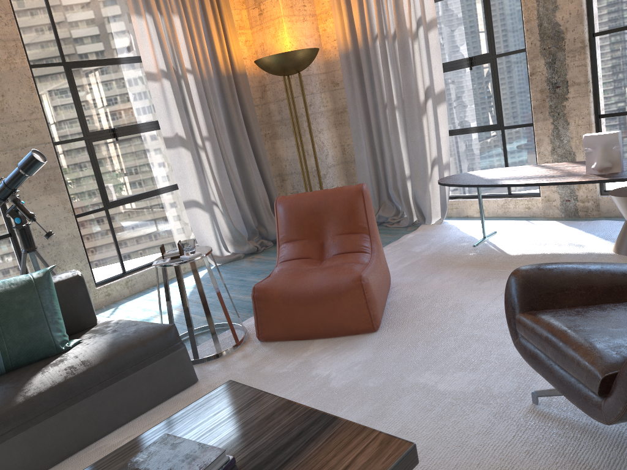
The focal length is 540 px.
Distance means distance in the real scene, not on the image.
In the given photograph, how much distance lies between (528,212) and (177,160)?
10.7 feet

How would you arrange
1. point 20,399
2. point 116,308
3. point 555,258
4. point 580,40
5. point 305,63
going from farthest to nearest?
1. point 305,63
2. point 116,308
3. point 580,40
4. point 555,258
5. point 20,399

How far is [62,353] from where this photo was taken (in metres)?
2.67

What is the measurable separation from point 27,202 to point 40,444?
2489 millimetres

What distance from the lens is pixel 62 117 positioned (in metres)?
4.54

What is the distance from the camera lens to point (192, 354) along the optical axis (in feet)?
10.9

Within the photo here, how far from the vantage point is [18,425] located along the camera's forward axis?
2312 millimetres

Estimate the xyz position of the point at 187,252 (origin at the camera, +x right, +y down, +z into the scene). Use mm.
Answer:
(-738, 102, 3185)

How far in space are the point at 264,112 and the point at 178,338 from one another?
3.67 meters

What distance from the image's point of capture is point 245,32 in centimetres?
580

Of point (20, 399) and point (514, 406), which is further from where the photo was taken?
point (20, 399)

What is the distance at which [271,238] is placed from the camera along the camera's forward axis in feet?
18.5

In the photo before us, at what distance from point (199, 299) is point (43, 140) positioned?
1789 millimetres

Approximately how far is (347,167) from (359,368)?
372cm

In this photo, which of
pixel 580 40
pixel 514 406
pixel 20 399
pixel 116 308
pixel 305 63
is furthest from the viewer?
pixel 305 63

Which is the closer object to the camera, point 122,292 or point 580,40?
point 580,40

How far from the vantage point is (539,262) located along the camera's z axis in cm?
370

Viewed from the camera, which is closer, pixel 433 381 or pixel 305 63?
pixel 433 381

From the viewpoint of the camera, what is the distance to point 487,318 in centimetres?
302

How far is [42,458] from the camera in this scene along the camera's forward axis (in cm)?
238

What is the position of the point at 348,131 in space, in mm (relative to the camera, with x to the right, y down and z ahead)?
(390, -1142, 6009)

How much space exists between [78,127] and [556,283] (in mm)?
4046

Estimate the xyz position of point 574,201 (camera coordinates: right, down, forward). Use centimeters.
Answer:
(219, -29, 456)
